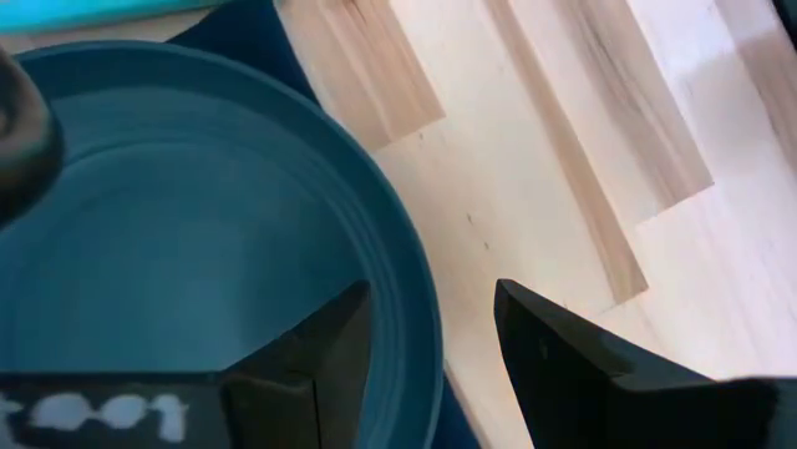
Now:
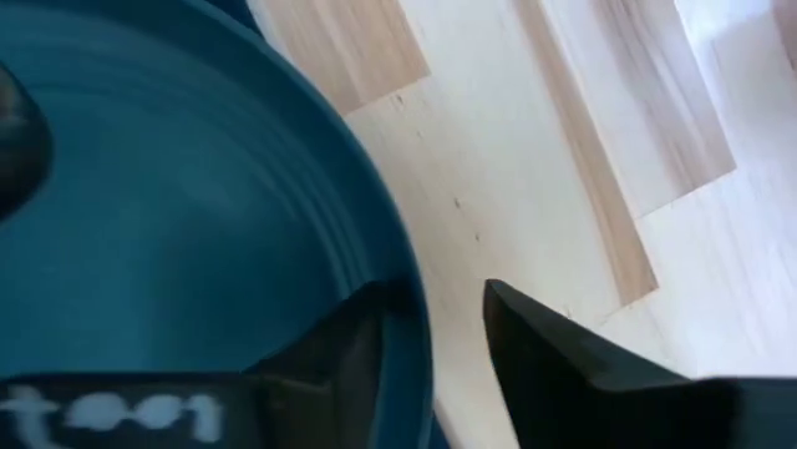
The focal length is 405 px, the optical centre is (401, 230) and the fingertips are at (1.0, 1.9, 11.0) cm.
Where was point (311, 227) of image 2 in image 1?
[346, 235]
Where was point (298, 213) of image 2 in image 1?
[335, 223]
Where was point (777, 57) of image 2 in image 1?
[745, 87]
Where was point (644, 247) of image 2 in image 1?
[633, 253]
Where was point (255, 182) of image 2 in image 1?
[301, 199]
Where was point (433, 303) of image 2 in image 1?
[451, 302]
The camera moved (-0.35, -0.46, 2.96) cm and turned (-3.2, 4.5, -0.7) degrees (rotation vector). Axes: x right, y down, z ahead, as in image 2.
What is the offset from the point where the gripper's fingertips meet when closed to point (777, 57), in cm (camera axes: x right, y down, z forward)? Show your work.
Match in image 1: (745, 87)
Lens distortion: small
With the camera's turn undone = (745, 87) rotated by (3.2, -4.5, 0.7) degrees = (702, 75)
Shift in x = 702 - 777 = -75 px
Pixels from centre = 702 - 401 = 301 px
Depth = (focal length · move right - pixels from centre · move ahead) / shift = (405 · (-0.35) - 301 · 2.96) / (-75) = (-141.75 - 890.96) / (-75) = -1032.71 / (-75) = 13.8 cm
Right of the camera ≈ 13.0 cm
Down from the camera ≈ -5.9 cm
From the fingertips = (right, down, depth) - fingertips = (13.0, -5.9, 13.8) - (1.0, 1.9, 11.0) = (12.0, -7.8, 2.8) cm
Between the fingers? no
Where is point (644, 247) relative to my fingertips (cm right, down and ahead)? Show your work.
Match in image 1: (633, 253)
Lens distortion: small
With the camera's turn undone = (633, 253) rotated by (3.2, -4.5, 0.7) degrees = (592, 232)
Shift in x = 592 - 644 = -52 px
Pixels from centre = 592 - 401 = 191 px
Depth = (focal length · move right - pixels from centre · move ahead) / shift = (405 · (-0.35) - 191 · 2.96) / (-52) = (-141.75 - 565.36) / (-52) = -707.11 / (-52) = 13.6 cm
Right of the camera = (x - centre x) · depth / focal length = (644 - 401) · 13.6 / 405 = 8.2 cm
Down from the camera = (y - centre y) · depth / focal length = (247 - 230) · 13.6 / 405 = 0.6 cm
From the fingertips = (right, down, depth) - fingertips = (8.2, 0.6, 13.6) - (1.0, 1.9, 11.0) = (7.2, -1.3, 2.6) cm
Between the fingers? no
